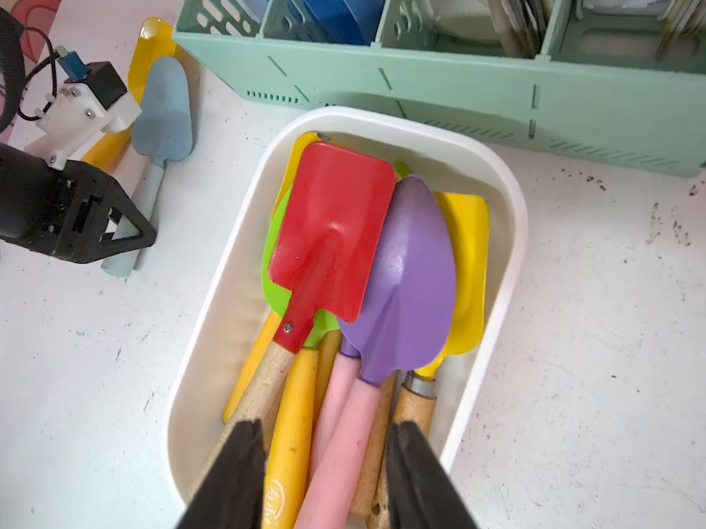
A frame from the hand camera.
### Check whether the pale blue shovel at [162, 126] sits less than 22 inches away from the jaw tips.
yes

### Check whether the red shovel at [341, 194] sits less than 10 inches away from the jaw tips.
yes

